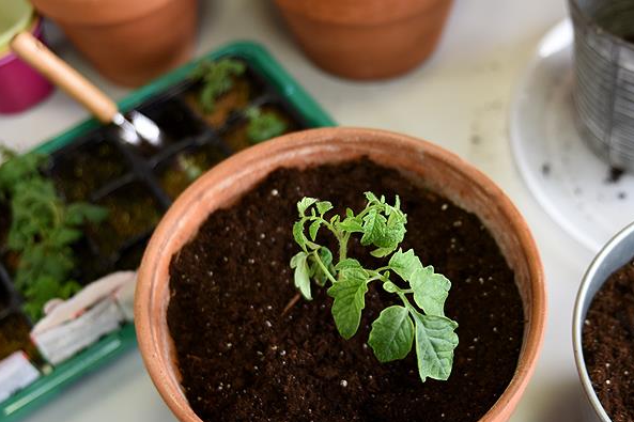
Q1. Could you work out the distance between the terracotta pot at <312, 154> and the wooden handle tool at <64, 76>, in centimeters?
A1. 16.1 cm

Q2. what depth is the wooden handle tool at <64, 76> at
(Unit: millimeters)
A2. 662 mm

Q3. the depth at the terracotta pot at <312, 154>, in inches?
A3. 24.0 in

